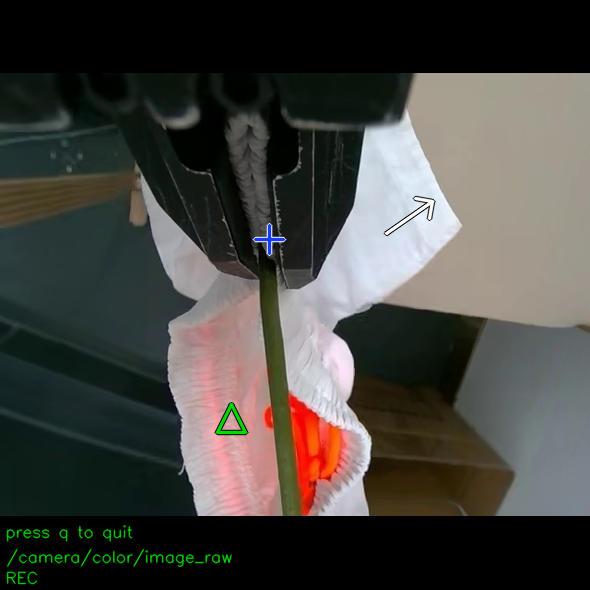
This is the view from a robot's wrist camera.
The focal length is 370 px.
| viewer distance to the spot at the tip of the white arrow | 31.1 cm |
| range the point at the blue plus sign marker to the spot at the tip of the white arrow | 27.1 cm |
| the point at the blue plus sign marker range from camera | 7.7 cm |
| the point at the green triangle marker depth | 11.9 cm |
